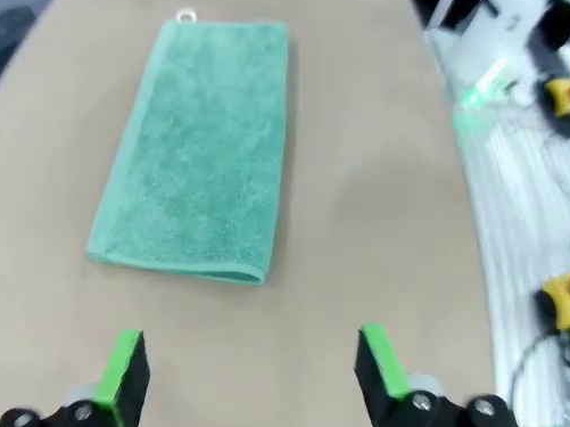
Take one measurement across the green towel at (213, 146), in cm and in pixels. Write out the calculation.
Physical span ≈ 17.1 cm
Edge pixels: (125, 132), (283, 157)
Span in pixels = √((283 - 125)² + (157 - 132)²) = 160 px
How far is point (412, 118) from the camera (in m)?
0.48
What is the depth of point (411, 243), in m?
0.40
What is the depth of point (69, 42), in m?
0.49
